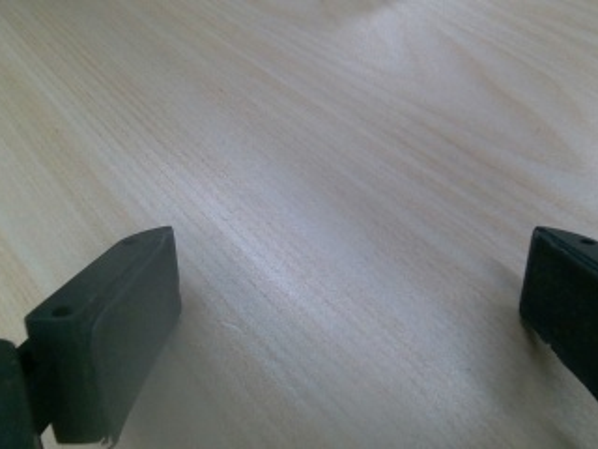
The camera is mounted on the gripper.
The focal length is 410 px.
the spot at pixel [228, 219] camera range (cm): 12
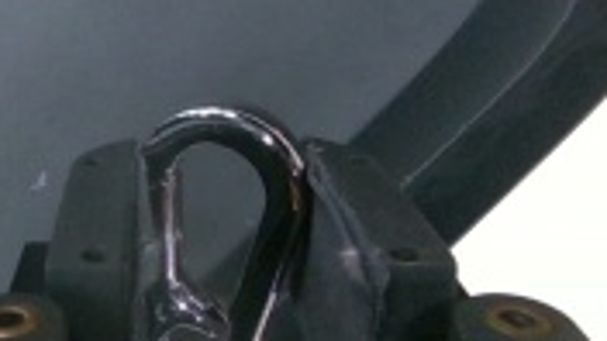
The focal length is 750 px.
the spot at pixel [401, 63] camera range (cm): 17
